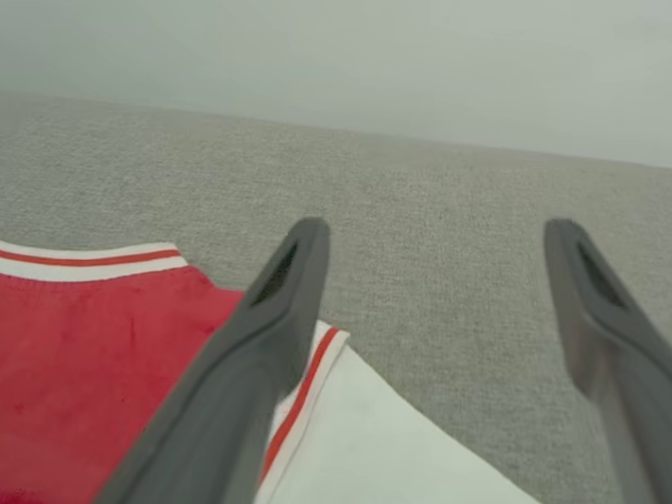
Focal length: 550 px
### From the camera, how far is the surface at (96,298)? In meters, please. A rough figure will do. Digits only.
0.24

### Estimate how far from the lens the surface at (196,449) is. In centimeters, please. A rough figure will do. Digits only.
7

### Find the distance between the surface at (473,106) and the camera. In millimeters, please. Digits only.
539

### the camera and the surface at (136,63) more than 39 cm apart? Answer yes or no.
yes

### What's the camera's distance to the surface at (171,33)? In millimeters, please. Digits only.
551

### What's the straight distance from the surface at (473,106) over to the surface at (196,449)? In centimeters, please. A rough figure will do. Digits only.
52

